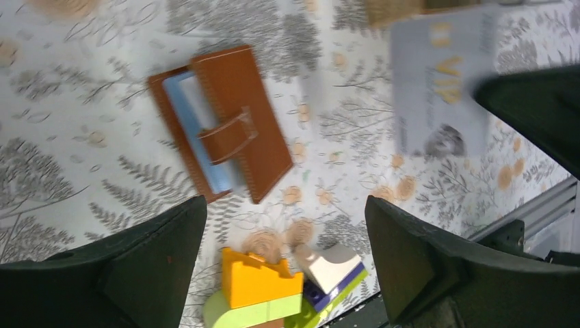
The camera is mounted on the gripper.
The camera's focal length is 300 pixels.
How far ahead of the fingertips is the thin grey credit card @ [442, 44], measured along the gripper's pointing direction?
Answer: 7.2 cm.
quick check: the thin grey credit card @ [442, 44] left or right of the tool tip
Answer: Right.
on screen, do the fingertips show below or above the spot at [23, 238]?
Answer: Above.
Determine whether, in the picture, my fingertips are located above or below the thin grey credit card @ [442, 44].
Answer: Below.
